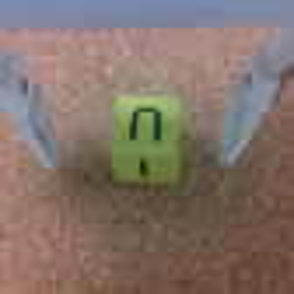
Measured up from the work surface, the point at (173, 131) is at 3.9 centimetres.
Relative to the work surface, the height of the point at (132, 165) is 2.4 centimetres.
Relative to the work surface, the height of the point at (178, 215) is 0.0 centimetres.
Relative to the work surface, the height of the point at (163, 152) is 3.7 centimetres.
